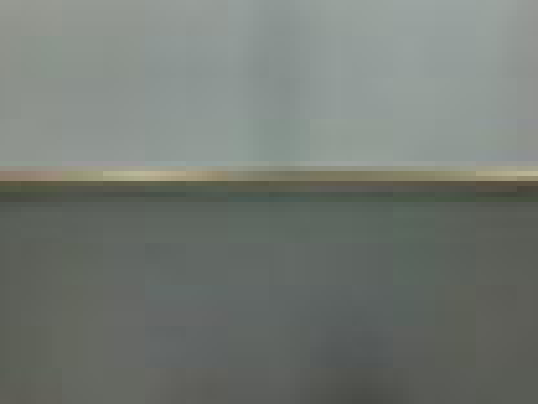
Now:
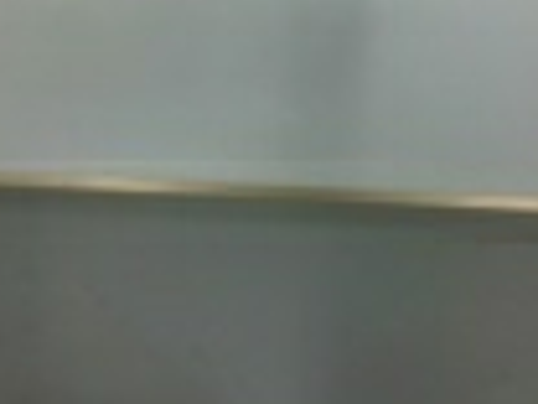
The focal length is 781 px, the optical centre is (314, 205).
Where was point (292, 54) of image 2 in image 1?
[474, 43]
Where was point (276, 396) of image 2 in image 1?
[440, 375]
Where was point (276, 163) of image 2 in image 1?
[453, 148]
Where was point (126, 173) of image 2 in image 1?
[308, 166]
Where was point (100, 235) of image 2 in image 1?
[277, 228]
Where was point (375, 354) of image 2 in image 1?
[537, 330]
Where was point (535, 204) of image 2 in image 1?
out of view
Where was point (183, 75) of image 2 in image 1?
[369, 69]
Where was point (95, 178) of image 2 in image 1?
[278, 173]
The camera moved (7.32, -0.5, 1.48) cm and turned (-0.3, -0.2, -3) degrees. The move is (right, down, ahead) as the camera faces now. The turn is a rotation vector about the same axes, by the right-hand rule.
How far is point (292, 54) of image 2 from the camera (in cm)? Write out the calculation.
Match in image 1: (474, 43)
Lens distortion: small
With the camera's turn undone = (474, 43) rotated by (0.3, 0.2, 3) degrees = (485, 47)
Parallax in x = 485 - 292 = 193 px
Pixels from centre = 485 - 314 = 171 px
Depth = (focal length · move right - pixels from centre · move ahead) / parallax = (781 · 7.32 - 171 · 1.48) / 193 = (5716.92 - 253.08) / 193 = 5463.84 / 193 = 28.3 cm
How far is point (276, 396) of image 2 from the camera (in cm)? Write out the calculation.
Match in image 1: (440, 375)
Lens distortion: small
With the camera's turn undone = (440, 375) rotated by (0.3, 0.2, 3) degrees = (434, 377)
Parallax in x = 434 - 276 = 158 px
Pixels from centre = 434 - 314 = 120 px
Depth = (focal length · move right - pixels from centre · move ahead) / parallax = (781 · 7.32 - 120 · 1.48) / 158 = (5716.92 - 177.6) / 158 = 5539.32 / 158 = 35.1 cm
